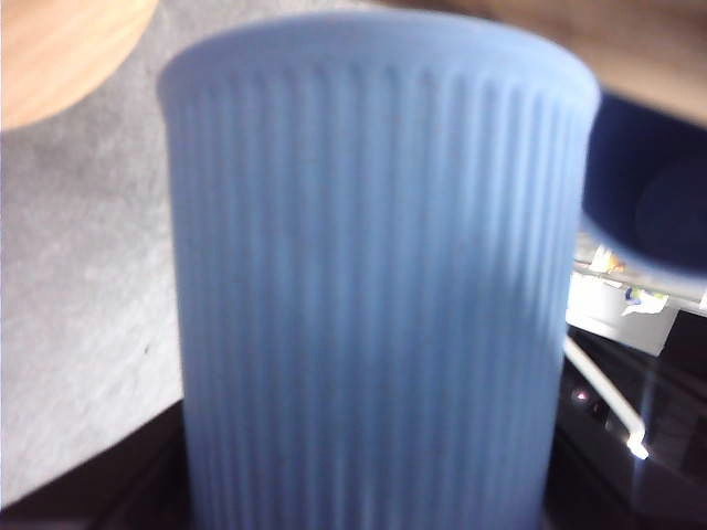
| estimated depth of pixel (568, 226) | 7 centimeters. |
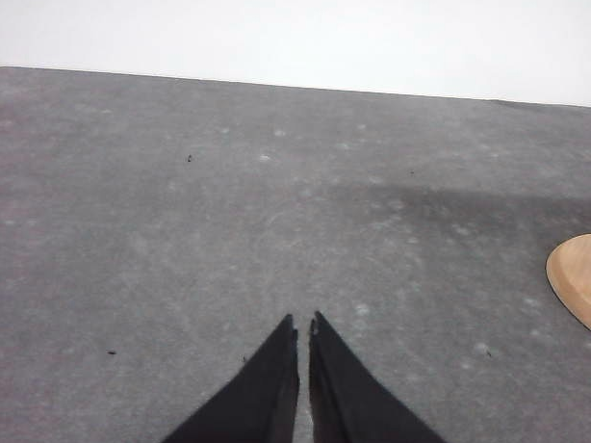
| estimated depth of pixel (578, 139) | 60 centimeters. |
